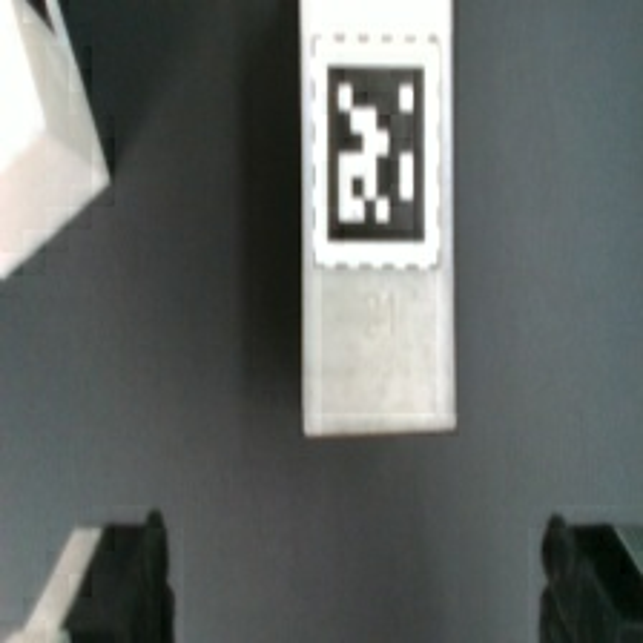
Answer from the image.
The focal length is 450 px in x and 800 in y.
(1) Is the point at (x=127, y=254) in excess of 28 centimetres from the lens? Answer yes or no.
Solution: no
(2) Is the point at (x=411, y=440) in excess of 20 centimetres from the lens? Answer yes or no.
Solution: no
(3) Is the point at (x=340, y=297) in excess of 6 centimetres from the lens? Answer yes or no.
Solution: yes
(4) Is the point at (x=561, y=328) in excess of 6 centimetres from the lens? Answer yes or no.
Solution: yes
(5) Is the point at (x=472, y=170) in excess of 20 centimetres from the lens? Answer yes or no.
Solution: no
